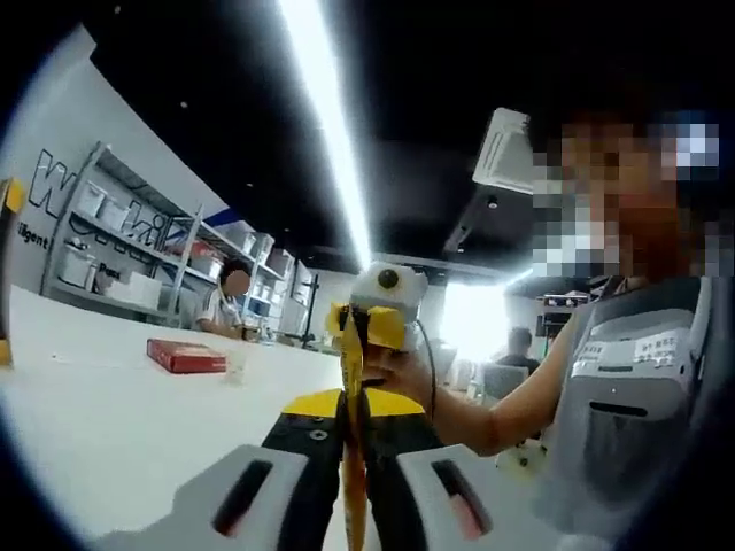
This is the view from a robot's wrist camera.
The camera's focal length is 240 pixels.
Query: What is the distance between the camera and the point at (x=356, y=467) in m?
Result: 0.10 meters
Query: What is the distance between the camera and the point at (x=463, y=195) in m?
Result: 2.64 meters
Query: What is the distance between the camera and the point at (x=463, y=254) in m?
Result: 4.14 meters
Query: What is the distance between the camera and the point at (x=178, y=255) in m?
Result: 2.28 meters
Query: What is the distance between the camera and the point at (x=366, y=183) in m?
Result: 2.83 meters
